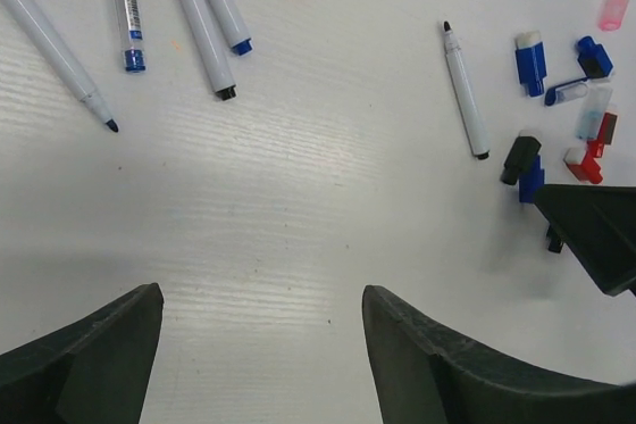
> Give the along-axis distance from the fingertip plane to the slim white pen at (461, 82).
6.4 inches
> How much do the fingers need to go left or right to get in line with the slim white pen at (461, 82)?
4.6 inches to the right
